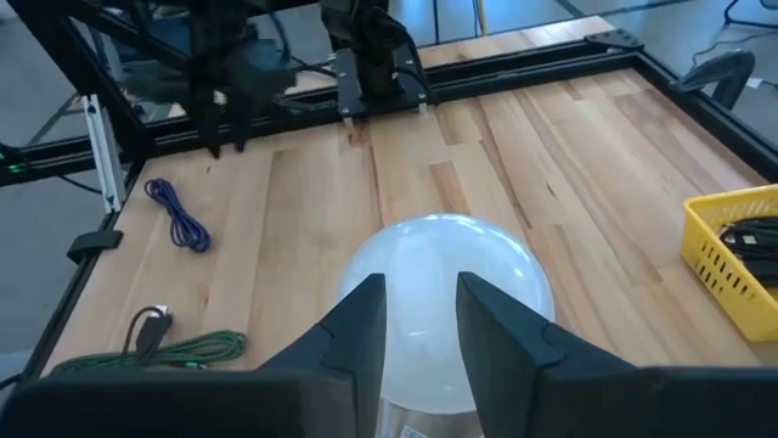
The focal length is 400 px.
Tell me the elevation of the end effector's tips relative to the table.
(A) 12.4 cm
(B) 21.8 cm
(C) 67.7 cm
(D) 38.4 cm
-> (B)
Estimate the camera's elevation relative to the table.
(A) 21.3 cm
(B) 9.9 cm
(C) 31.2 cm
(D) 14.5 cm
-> (C)
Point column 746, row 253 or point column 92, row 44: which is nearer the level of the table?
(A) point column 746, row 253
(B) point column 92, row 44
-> (A)
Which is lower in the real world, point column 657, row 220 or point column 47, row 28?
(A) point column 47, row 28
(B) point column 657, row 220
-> (B)
